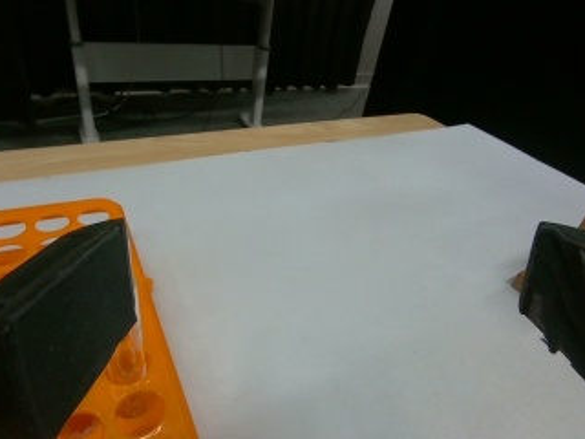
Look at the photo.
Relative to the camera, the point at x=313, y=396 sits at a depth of 22.2 cm.
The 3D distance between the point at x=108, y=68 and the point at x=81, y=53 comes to 12.5 cm.
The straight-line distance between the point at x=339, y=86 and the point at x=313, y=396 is 266.0 cm.
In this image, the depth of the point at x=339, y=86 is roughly 267.1 cm.
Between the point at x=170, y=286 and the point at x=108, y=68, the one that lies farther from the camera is the point at x=108, y=68.
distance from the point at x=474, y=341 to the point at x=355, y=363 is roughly 9.3 cm
